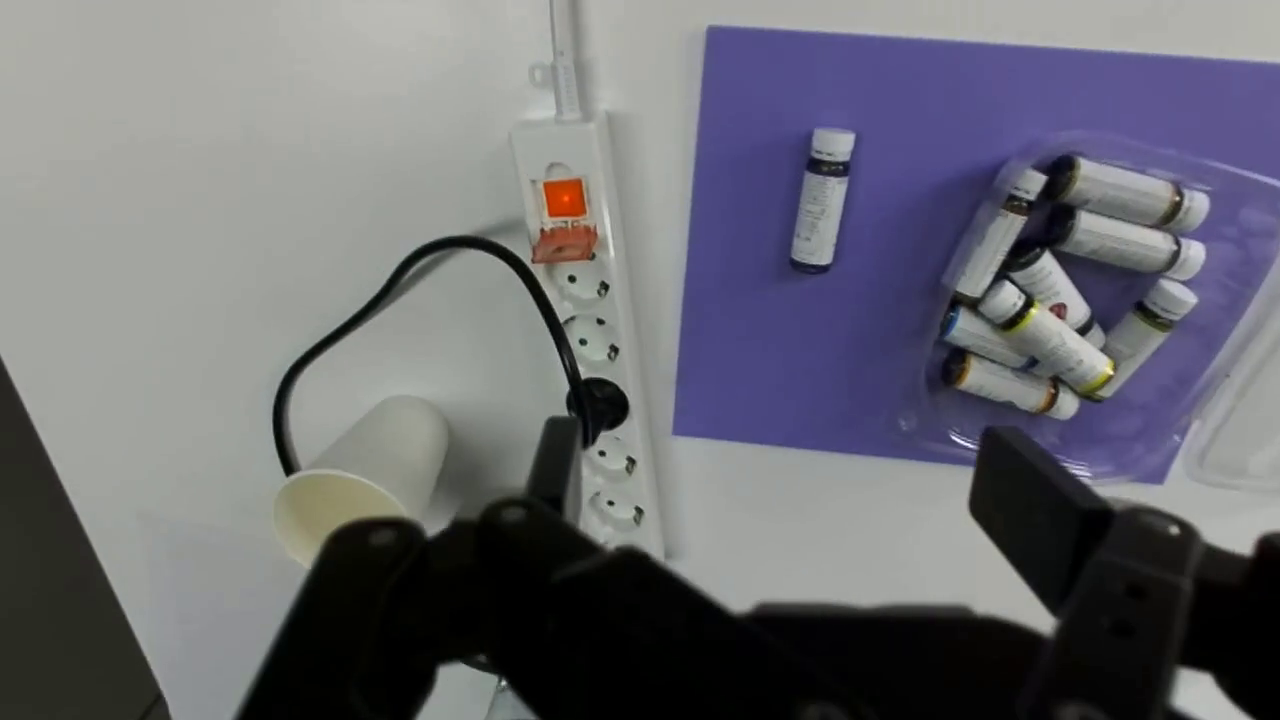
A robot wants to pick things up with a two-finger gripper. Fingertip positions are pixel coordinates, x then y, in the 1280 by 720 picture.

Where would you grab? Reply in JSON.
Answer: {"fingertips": [[779, 194], [857, 202]]}

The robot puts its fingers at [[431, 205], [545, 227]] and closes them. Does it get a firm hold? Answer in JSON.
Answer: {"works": false, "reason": "slips"}

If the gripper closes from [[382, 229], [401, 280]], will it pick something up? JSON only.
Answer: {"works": false, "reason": "off_balance"}

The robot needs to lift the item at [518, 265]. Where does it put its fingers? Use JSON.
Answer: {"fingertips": [[452, 209], [461, 259]]}

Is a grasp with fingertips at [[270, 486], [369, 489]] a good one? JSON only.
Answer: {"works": false, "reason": "slips"}

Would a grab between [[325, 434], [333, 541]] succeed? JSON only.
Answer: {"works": true}

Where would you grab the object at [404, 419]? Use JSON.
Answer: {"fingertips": [[341, 426], [385, 521]]}

